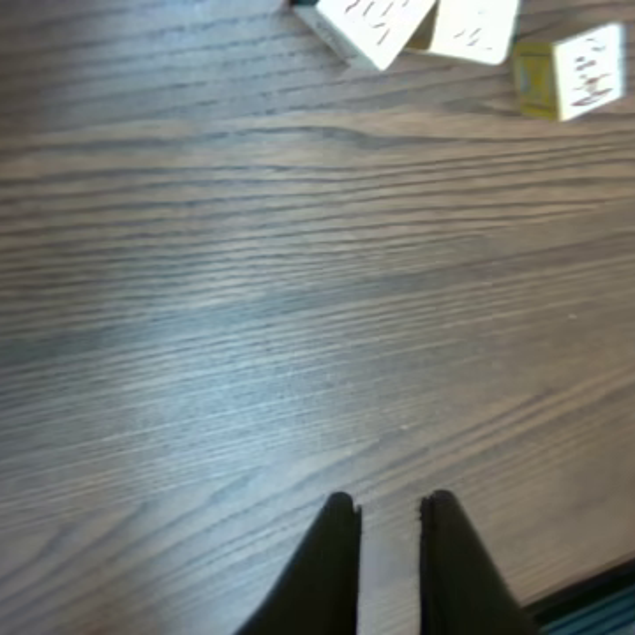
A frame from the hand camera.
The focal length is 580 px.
Looking through the camera, which side of the block at (x=568, y=73) does the cube at (x=468, y=29) sit on, left or right?

Left.

If the cube at (x=468, y=29) is to end up where the block at (x=568, y=73) is now, must it go right or left in the camera view?

Right.

